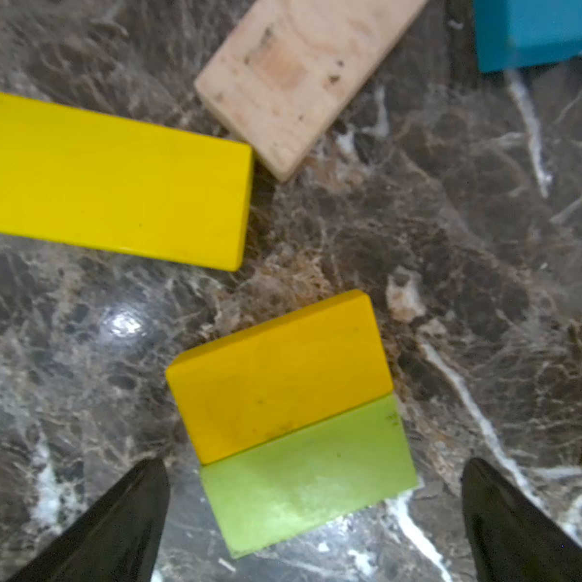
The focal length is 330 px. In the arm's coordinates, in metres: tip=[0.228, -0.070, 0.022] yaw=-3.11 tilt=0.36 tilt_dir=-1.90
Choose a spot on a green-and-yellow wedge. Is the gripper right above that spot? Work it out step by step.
Green-and-yellow wedge: pixel (291, 429)
Going straight down, the gripper lands at: (309, 472)
Offset right in the image ≈ -0.006 m
Offset up in the image ≈ 0.013 m
Image right, in the arm's axes = (cos(yaw), sin(yaw)) = (cos(-3.11), sin(-3.11)) = (-1.000, -0.032)
Image up, in the arm's axes = (-sin(yaw), cos(yaw)) = (0.032, -1.000)
Move = offset right · image right + offset up · image up = -0.006 · (-1.000, -0.032) + 0.013 · (0.032, -1.000) = (0.006, -0.013) m
Target = tip + move = (0.228, -0.070) + (0.006, -0.013) = (0.234, -0.083) m
Distance to move = √(0.006² + (-0.013)²) = 0.014 m
Lined up (within 0.02 m)? 0.014 < 0.02, so yes
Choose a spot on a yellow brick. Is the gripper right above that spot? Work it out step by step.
Yellow brick: pixel (115, 181)
Going straight down, the gripper lands at: (309, 472)
Offset right in the image ≈ -0.048 m
Offset up in the image ≈ 0.077 m
Image right, in the arm's axes = (cos(yaw), sin(yaw)) = (cos(-3.11), sin(-3.11)) = (-1.000, -0.032)
Image up, in the arm's axes = (-sin(yaw), cos(yaw)) = (0.032, -1.000)
Move = offset right · image right + offset up · image up = -0.048 · (-1.000, -0.032) + 0.077 · (0.032, -1.000) = (0.050, -0.075) m
Target = tip + move = (0.228, -0.070) + (0.050, -0.075) = (0.278, -0.145) m
Distance to move = √(0.050² + (-0.075)²) = 0.090 m
Lined up (within 0.02 m)? 0.090 ≥ 0.02, so no
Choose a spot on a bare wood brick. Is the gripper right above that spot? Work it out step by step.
Bare wood brick: pixel (297, 71)
Going straight down, the gripper lands at: (309, 472)
Offset right in the image ≈ -0.004 m
Offset up in the image ≈ 0.102 m
Image right, in the arm's axes = (cos(yaw), sin(yaw)) = (cos(-3.11), sin(-3.11)) = (-1.000, -0.032)
Image up, in the arm's axes = (-sin(yaw), cos(yaw)) = (0.032, -1.000)
Move = offset right · image right + offset up · image up = -0.004 · (-1.000, -0.032) + 0.102 · (0.032, -1.000) = (0.007, -0.102) m
Target = tip + move = (0.228, -0.070) + (0.007, -0.102) = (0.235, -0.172) m
Distance to move = √(0.007² + (-0.102)²) = 0.102 m
Lined up (within 0.02 m)? 0.102 ≥ 0.02, so no
